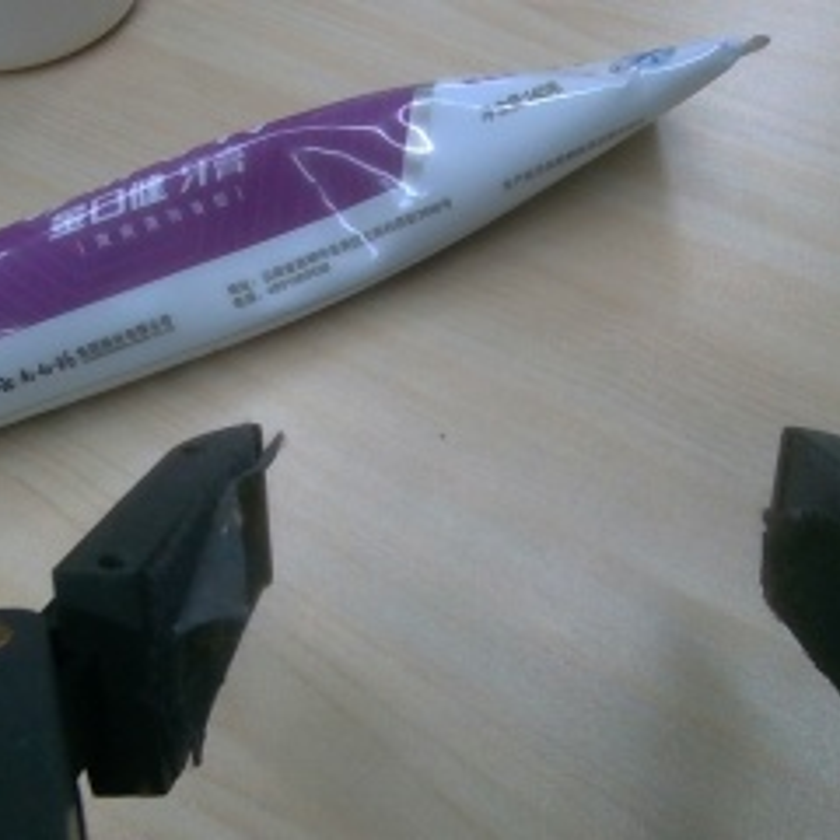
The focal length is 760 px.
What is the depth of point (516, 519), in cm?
13.6
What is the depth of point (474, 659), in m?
0.12
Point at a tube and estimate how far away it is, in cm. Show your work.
Location: (260, 225)
Opposite edges: (204, 145), (275, 324)
Size in pixels = sqrt((275 - 204)^2 + (324 - 145)^2) = 193 px
Actual size: about 3.6 cm
Distance from the camera = focal length * actual size / size in pixels = 760 * 3.6 / 193 = 14.2 cm
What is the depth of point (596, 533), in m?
0.13
